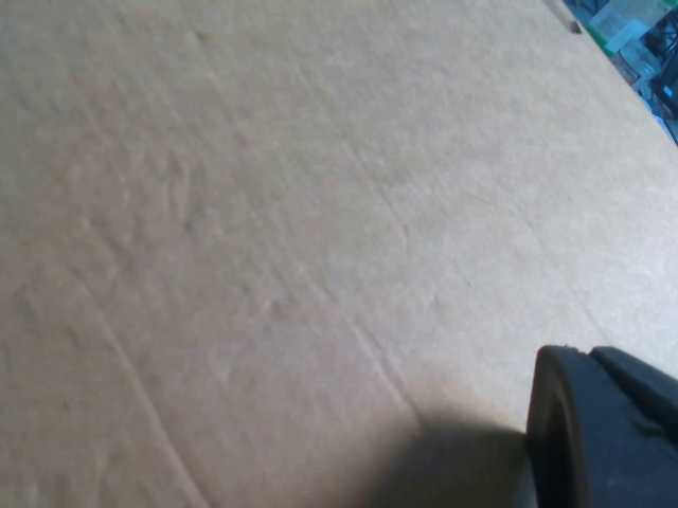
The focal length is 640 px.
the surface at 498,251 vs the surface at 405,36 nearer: surface at 498,251
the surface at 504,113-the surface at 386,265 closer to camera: surface at 386,265
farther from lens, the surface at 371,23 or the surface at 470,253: surface at 371,23
